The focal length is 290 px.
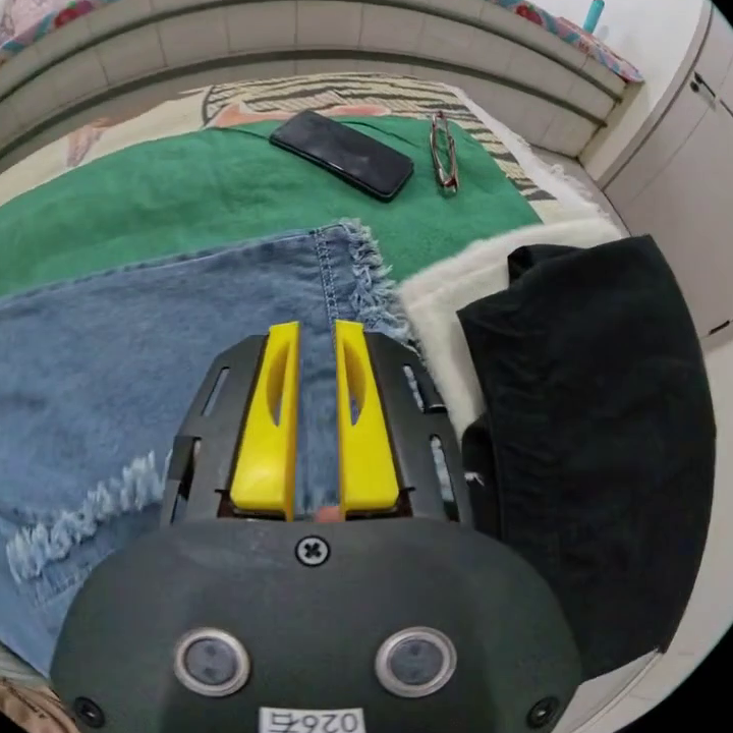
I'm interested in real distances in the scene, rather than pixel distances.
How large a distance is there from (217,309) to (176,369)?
0.061m

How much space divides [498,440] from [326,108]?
0.524 metres

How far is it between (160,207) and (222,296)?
0.159 meters

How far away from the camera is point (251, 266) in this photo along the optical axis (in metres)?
0.232

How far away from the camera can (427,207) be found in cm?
31.0

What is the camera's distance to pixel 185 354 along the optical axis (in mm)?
204

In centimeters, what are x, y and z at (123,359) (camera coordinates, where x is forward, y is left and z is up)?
(18.8, 20.5, 0.1)

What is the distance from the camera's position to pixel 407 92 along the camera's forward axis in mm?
424

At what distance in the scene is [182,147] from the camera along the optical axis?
0.262 metres

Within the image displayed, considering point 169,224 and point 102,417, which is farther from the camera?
point 169,224

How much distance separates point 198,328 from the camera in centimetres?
21.1

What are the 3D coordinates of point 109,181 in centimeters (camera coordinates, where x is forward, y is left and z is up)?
(22.8, 33.8, 24.4)

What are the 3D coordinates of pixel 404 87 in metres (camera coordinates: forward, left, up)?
(0.432, -0.110, 0.585)

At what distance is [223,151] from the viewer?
0.273 m

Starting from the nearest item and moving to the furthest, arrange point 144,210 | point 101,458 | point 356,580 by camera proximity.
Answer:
1. point 356,580
2. point 101,458
3. point 144,210

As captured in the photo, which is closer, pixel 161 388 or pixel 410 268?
pixel 161 388

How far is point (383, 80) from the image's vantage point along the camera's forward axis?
0.428 metres

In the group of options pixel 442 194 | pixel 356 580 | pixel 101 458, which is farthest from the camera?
pixel 442 194

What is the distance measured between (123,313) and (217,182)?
188 millimetres

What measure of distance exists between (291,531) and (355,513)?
0.066ft

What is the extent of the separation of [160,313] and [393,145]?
36.8cm

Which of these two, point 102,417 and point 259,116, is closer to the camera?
point 102,417

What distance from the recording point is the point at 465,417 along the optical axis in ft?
0.693
